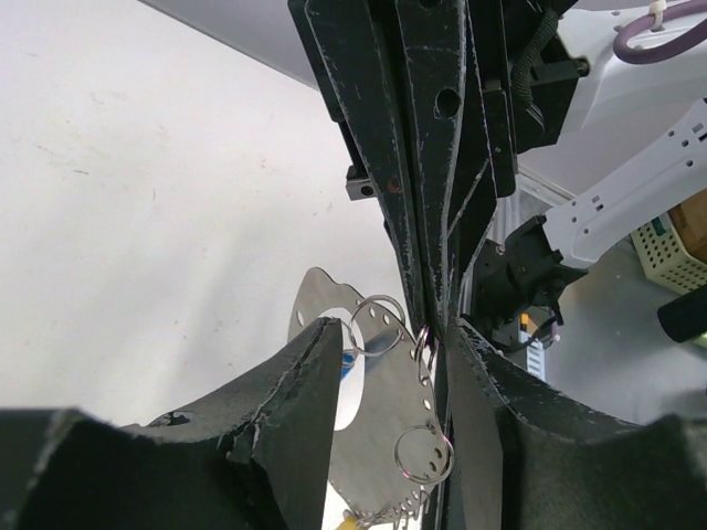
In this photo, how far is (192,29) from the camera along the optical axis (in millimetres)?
666

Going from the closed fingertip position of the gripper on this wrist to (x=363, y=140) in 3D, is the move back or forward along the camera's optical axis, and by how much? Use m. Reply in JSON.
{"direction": "forward", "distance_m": 0.022}

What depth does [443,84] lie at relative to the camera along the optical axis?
0.159 meters

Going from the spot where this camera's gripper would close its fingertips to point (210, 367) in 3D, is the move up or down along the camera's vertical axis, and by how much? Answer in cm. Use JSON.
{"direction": "down", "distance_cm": 7.3}

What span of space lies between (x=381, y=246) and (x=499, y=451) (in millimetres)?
537

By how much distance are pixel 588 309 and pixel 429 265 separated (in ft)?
2.093

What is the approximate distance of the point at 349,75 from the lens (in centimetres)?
16.7

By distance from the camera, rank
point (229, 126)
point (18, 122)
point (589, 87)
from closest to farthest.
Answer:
point (589, 87) < point (18, 122) < point (229, 126)

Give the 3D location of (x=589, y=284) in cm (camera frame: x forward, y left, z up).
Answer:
(73.3, -37.7, -3.1)

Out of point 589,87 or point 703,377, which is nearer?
point 589,87

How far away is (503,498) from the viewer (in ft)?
0.211

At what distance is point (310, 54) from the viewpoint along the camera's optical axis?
0.181 m

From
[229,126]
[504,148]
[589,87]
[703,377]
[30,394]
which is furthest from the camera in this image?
[703,377]

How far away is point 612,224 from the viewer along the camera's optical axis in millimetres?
465

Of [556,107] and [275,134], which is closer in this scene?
[556,107]

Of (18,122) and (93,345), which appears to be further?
(18,122)

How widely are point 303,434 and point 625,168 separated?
1.558 feet

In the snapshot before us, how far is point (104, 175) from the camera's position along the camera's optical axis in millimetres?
507

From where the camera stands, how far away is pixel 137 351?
43.2cm

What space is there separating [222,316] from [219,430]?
0.426 m

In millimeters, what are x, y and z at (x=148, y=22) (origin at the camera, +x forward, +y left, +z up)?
(641, 262, 312)

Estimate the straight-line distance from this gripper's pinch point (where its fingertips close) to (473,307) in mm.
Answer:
483

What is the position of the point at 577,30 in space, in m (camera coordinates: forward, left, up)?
(0.275, -0.134, 0.141)

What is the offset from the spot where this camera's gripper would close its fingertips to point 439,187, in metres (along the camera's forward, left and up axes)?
(0.015, -0.017, 0.046)

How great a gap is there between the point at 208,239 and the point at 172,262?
0.045 m

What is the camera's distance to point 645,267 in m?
0.807

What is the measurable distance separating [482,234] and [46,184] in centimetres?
44.8
